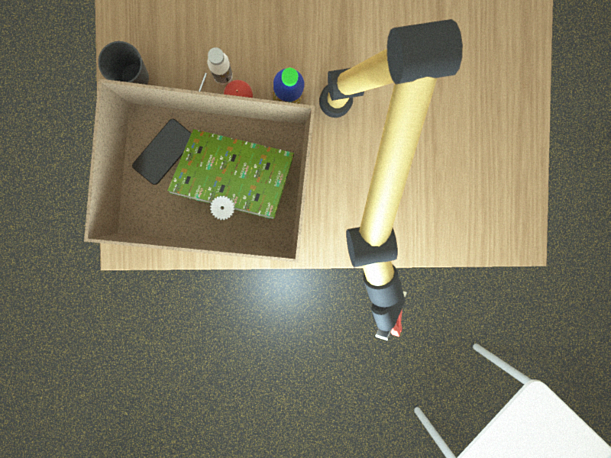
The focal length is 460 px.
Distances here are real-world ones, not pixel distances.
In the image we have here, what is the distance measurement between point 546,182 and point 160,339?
1.550 metres

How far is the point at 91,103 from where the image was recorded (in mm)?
1859

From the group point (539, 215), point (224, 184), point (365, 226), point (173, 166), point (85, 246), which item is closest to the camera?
point (365, 226)

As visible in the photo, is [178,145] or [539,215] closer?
[178,145]

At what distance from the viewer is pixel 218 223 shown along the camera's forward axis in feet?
3.399

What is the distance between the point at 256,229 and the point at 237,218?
0.156 feet

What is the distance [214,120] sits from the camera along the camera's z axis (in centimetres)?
102.5

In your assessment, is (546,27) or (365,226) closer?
(365,226)

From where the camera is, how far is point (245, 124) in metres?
1.030

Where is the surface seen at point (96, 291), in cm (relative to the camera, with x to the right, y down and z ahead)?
(-85.9, 25.6, 189.4)

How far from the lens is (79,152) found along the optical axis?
186.4 cm

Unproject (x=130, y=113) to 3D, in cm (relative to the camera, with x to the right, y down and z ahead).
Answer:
(-38.3, -25.4, 101.1)

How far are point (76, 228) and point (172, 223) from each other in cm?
106.0

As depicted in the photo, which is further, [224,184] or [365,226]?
[224,184]

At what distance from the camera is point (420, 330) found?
2.002m

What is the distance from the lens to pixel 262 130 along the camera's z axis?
3.391 feet

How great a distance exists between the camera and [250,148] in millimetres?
990

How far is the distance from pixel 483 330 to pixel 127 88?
5.753 ft

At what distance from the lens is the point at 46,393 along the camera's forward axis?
1899 mm

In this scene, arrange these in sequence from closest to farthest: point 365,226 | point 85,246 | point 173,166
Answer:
point 365,226, point 173,166, point 85,246

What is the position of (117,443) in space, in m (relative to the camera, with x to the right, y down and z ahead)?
(-0.785, 0.897, 1.929)

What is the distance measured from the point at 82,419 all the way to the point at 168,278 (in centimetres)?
68.8

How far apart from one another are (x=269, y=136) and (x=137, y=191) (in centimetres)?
31.8
